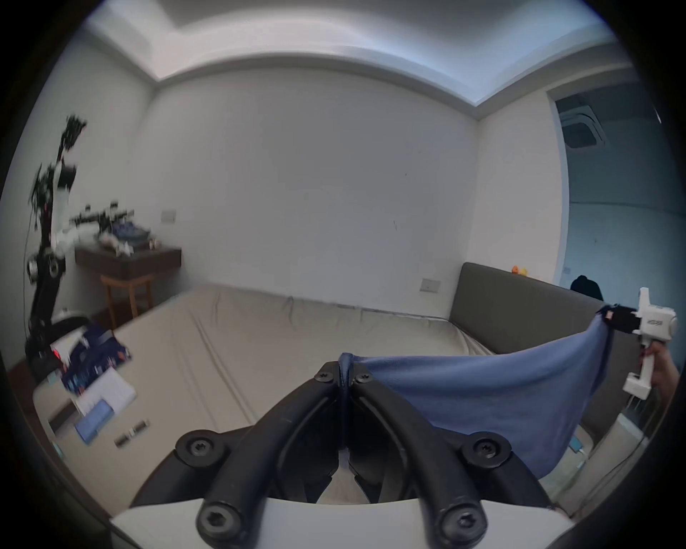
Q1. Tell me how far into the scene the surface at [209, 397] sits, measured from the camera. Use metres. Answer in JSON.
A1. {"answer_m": 0.447}

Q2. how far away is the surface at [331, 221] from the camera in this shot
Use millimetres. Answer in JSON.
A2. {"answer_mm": 1340}

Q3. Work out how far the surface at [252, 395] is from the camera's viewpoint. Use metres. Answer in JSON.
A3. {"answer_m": 0.515}

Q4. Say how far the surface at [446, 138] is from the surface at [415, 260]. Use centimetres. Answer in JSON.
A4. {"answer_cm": 105.4}

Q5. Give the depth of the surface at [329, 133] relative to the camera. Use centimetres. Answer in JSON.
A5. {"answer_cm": 120.4}

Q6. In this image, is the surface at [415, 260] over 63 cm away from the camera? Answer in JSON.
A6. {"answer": true}

